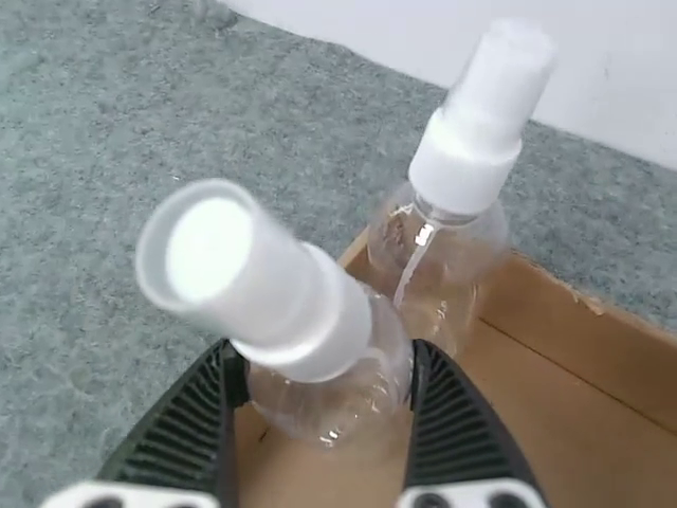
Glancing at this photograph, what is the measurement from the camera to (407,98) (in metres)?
0.342

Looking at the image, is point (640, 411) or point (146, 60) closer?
point (640, 411)

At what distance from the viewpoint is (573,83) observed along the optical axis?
12.43 inches

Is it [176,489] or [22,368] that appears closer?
[176,489]

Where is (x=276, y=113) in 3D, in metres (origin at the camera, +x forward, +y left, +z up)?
(0.328, 0.049, 0.097)

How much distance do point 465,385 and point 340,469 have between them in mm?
111

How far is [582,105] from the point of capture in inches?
12.74

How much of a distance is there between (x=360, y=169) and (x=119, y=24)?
243 millimetres

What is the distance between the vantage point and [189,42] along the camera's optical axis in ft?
1.221

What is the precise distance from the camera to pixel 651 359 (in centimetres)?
19.7

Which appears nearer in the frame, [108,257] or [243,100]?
[108,257]

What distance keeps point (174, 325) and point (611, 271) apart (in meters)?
0.236

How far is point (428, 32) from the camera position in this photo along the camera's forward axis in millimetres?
336

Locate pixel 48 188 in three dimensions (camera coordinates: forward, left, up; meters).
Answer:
(0.261, 0.164, 0.036)

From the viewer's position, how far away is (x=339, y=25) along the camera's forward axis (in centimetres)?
37.1

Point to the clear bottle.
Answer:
(318, 397)

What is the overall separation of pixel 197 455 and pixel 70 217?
0.688 ft

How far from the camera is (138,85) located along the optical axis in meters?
0.339
